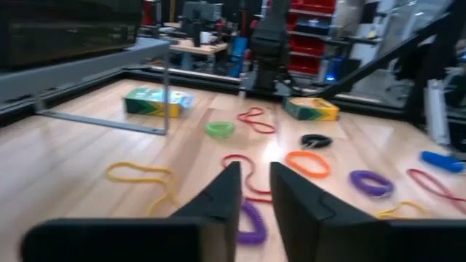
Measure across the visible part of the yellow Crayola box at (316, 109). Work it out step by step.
Real size ≈ 11.5 cm
Endpoints: (284, 109), (338, 109)
Apparent size = 338 - 284 = 54 px
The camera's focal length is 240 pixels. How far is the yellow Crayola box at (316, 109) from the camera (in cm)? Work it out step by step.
Distance = focal length · real size / apparent size = 240 · 11.5 / 54 = 51.1 cm
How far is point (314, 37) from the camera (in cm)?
364.1
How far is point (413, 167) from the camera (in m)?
0.369
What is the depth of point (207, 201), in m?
0.069
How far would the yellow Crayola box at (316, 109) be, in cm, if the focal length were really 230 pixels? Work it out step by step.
Distance = focal length · real size / apparent size = 230 · 11.5 / 54 = 49.0 cm
